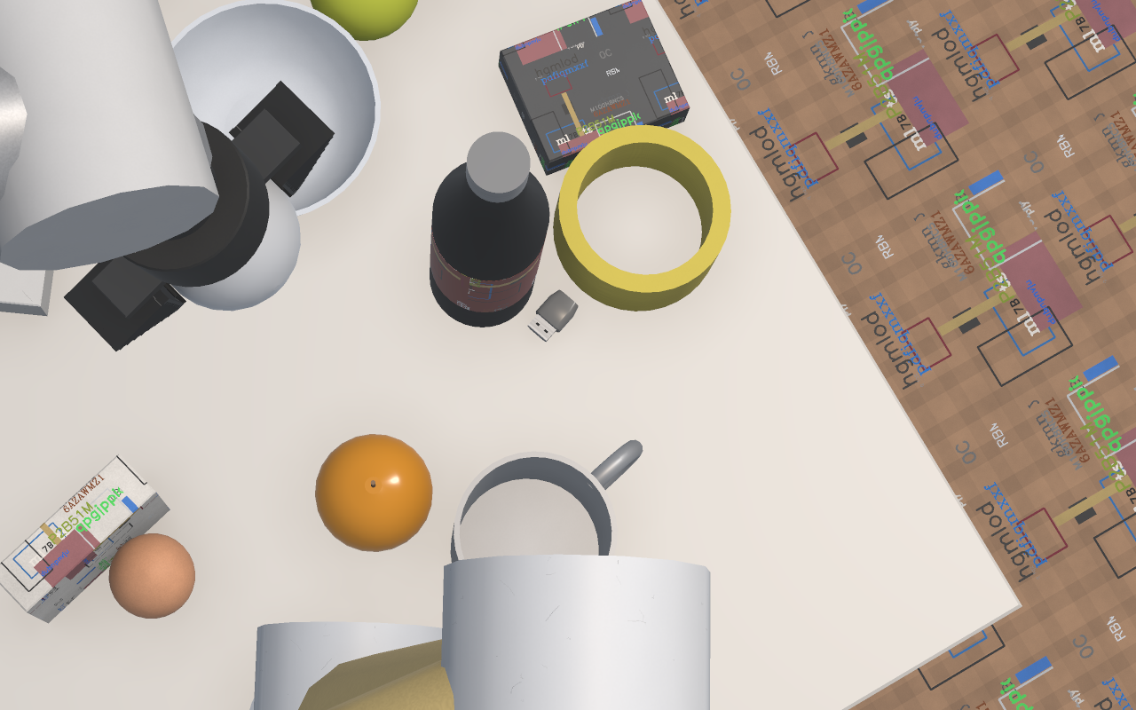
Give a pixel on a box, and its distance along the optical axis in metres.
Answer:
(80, 540), 1.154 metres

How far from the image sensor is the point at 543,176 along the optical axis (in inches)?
50.66

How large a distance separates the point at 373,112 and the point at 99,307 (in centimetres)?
31.0

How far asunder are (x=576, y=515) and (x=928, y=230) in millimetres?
1038

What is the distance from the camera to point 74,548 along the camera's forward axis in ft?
3.783

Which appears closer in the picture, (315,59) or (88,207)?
(88,207)

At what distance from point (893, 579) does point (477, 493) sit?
242mm

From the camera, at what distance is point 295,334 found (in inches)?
49.54

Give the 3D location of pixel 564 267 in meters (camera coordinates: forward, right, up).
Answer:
(1.273, -0.002, 0.050)

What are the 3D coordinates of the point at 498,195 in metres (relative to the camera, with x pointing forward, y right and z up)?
(1.048, -0.033, 0.075)

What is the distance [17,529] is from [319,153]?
36.2 cm

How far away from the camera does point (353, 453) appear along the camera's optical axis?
3.918ft

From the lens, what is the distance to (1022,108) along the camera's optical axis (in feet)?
7.319

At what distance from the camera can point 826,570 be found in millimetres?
1253

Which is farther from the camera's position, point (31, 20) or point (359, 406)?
point (359, 406)

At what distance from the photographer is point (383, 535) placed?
3.910 ft

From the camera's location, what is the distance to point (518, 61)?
1.270 meters

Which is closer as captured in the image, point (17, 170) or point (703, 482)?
point (17, 170)
